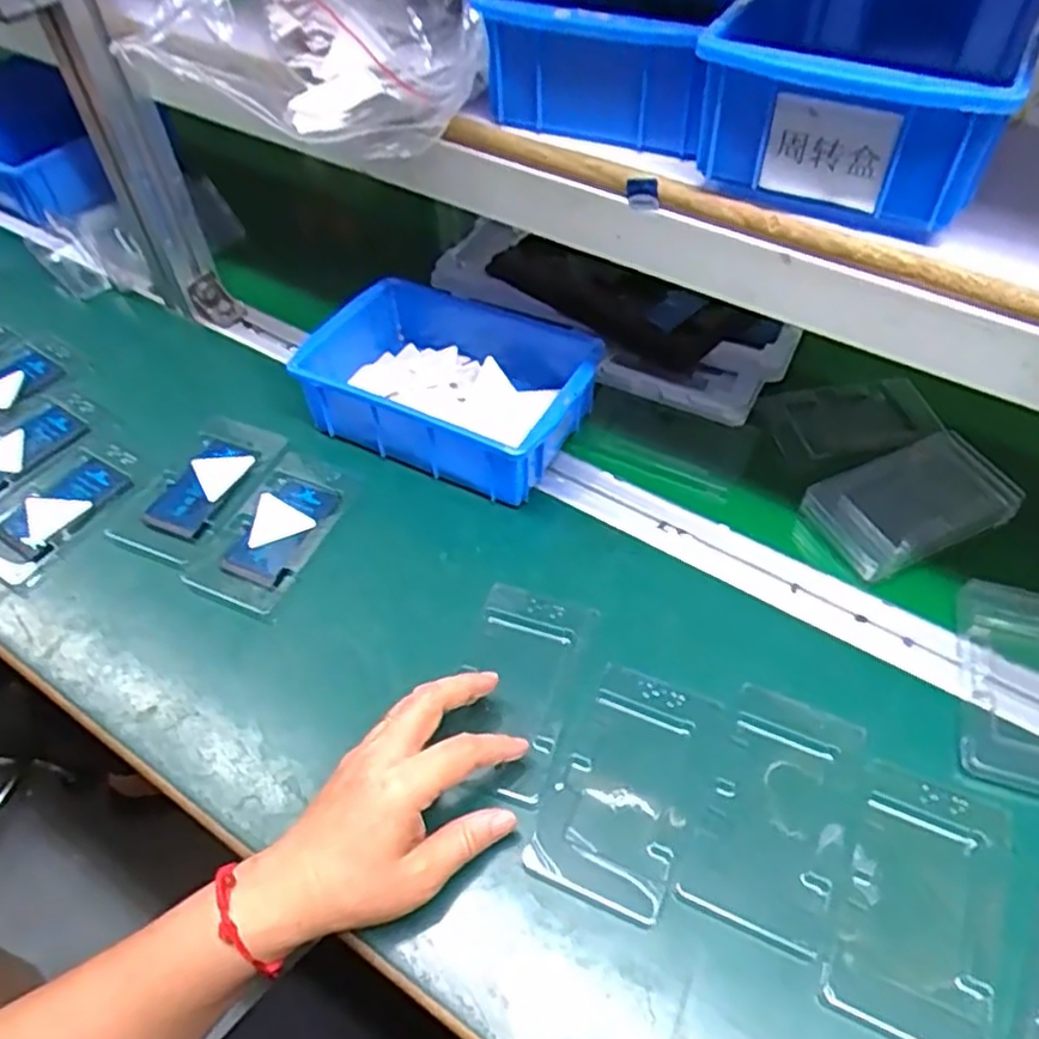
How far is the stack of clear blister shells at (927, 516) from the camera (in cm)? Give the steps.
Edges: (828, 542), (994, 465)
Physical span ≈ 12.5 cm
Apparent span = sqrt((994 - 828)^2 + (542 - 465)^2) = 183 px
Focal length ≈ 790 px
Distance from the camera = focal length * physical span / apparent span = 790 * 12.5 / 183 = 54.0 cm
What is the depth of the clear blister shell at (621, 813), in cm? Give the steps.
Edges: (667, 683), (585, 900)
Physical span ≈ 12.9 cm
Apparent span = sqrt((667 - 585)^2 + (900 - 683)^2) = 232 px
Distance from the camera = focal length * physical span / apparent span = 790 * 12.9 / 232 = 43.9 cm
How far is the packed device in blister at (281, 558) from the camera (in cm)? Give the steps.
Edges: (326, 463), (219, 601)
Physical span ≈ 12.4 cm
Apparent span = sqrt((326 - 219)^2 + (601 - 463)^2) = 175 px
Distance from the camera = focal length * physical span / apparent span = 790 * 12.4 / 175 = 56.0 cm
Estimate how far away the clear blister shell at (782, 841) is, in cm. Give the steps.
Edges: (822, 711), (747, 932)
Physical span ≈ 12.6 cm
Apparent span = sqrt((822 - 747)^2 + (932 - 711)^2) = 233 px
Distance from the camera = focal length * physical span / apparent span = 790 * 12.6 / 233 = 42.7 cm
